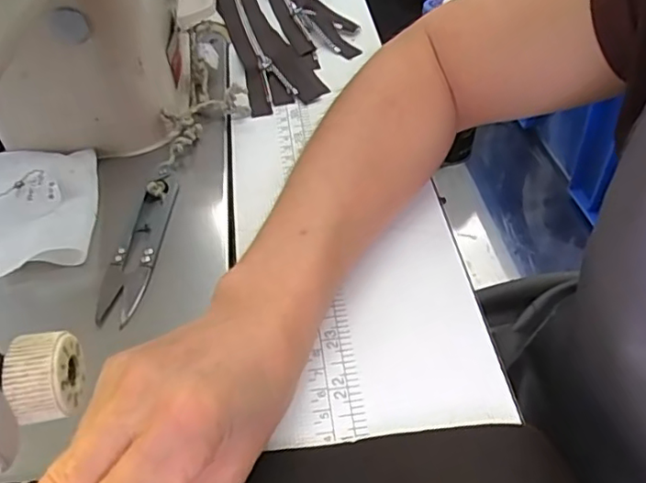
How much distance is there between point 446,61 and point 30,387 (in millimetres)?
271

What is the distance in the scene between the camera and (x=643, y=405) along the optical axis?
222mm

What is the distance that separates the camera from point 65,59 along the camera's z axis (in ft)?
1.04

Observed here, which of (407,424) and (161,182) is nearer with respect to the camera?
(407,424)

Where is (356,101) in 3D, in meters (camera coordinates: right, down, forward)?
(0.018, -0.076, 0.317)

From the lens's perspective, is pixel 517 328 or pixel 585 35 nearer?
pixel 585 35

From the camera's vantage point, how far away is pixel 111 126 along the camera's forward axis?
1.174ft

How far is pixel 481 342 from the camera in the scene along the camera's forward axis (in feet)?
0.94

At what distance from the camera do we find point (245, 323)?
23.9 cm

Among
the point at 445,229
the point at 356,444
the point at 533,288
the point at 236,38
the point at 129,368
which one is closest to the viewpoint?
the point at 129,368

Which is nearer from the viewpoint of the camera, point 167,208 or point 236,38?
point 167,208

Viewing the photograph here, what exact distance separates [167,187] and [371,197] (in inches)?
4.91

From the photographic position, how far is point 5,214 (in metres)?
0.33

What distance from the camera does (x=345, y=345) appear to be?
28.4cm

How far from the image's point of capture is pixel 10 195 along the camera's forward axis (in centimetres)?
33.2

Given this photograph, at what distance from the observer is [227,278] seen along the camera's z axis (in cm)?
26.5

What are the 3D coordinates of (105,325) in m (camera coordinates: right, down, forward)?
(-0.107, 0.041, 0.291)

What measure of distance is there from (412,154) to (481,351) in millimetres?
108

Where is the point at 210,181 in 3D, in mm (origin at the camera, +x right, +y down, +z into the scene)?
(-68, -36, 357)

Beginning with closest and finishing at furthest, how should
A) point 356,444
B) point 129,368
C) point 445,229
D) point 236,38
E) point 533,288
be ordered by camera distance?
1. point 129,368
2. point 356,444
3. point 445,229
4. point 236,38
5. point 533,288

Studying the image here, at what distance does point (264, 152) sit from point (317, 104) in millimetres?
51

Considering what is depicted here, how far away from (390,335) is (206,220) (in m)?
0.13

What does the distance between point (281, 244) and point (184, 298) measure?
0.245 feet
